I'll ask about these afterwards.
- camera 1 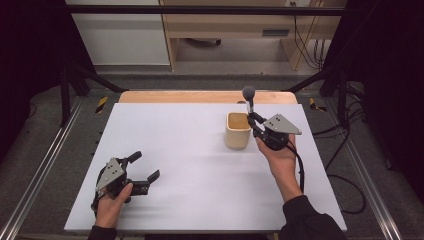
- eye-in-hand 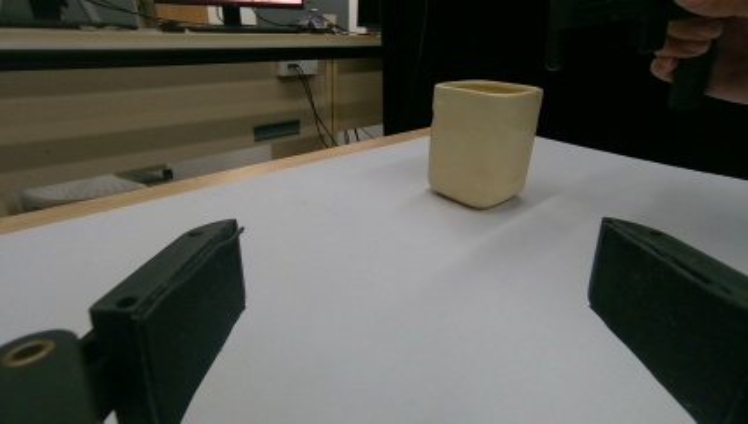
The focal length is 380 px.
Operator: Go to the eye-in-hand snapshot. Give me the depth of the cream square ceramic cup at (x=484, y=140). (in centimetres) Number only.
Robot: 33.0
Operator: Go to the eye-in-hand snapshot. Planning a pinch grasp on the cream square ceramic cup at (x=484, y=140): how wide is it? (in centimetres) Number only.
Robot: 9.4
